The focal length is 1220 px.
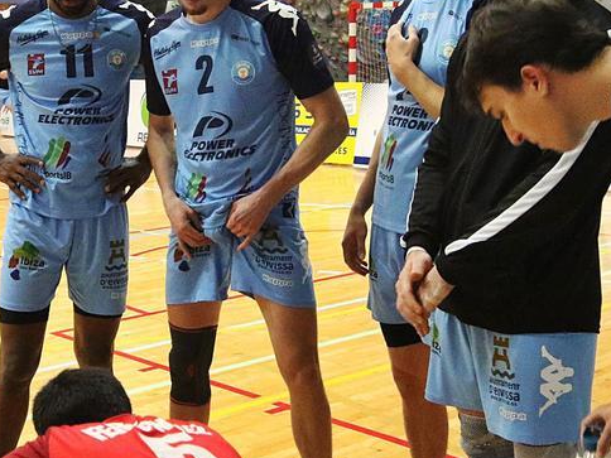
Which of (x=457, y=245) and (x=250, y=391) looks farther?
(x=250, y=391)

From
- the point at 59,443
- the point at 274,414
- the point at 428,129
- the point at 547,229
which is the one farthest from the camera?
the point at 274,414

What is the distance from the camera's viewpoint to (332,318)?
8239 mm

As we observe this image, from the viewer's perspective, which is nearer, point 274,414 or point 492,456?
point 492,456

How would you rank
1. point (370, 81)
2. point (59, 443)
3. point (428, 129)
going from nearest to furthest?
point (59, 443), point (428, 129), point (370, 81)

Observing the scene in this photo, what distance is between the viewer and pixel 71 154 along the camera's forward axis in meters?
4.69

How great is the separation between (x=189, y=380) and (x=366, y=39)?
605 inches

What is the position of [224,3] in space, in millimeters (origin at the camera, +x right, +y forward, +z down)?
(-304, 4522, -840)

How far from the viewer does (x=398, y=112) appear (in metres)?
4.32

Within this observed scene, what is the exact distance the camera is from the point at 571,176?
3168 mm

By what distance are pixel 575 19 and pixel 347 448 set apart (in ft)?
11.3

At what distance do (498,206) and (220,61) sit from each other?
1.58m

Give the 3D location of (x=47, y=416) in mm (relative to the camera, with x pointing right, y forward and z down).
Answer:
(-526, 2445, 385)

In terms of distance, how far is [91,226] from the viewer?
474 cm

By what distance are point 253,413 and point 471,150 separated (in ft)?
9.81

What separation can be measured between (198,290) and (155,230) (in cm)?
724

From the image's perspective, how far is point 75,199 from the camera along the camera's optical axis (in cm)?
469

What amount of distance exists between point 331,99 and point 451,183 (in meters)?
1.14

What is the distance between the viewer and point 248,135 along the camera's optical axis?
451 centimetres

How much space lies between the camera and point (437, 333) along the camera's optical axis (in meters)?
3.57

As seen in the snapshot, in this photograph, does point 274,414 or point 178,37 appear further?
point 274,414

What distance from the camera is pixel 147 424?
236 cm

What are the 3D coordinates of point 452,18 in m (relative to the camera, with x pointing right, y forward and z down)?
(0.49, 4.15, -0.70)
